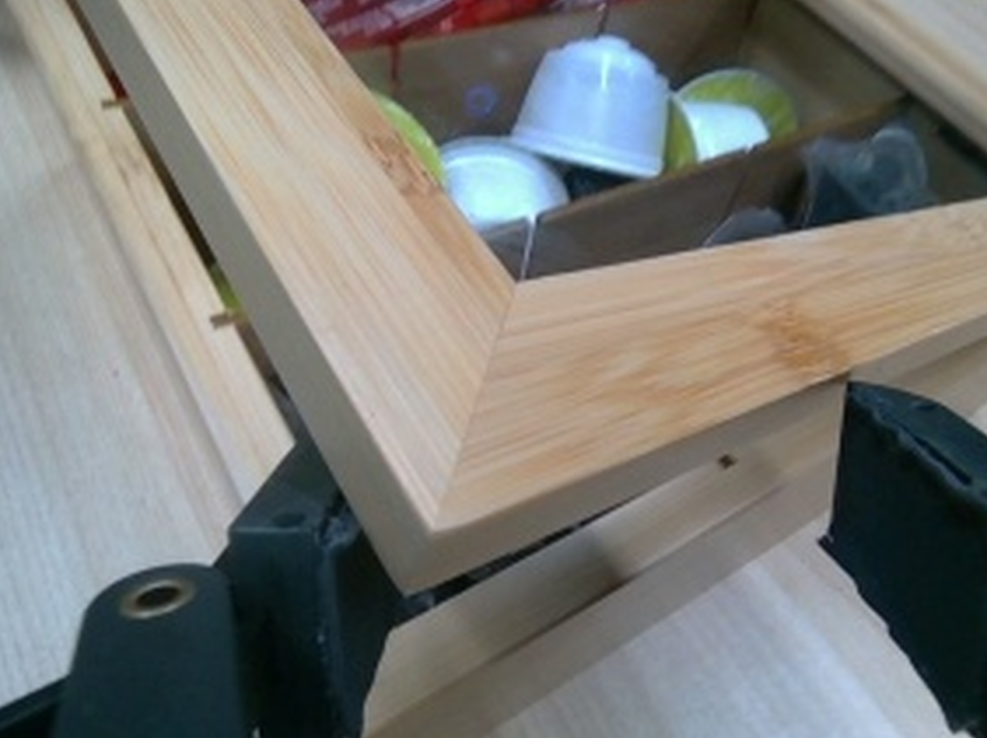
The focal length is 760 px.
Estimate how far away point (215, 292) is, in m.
0.144
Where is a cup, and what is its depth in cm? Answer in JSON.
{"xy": [593, 113], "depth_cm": 21.1}
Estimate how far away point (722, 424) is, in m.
0.085
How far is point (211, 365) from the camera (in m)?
0.135
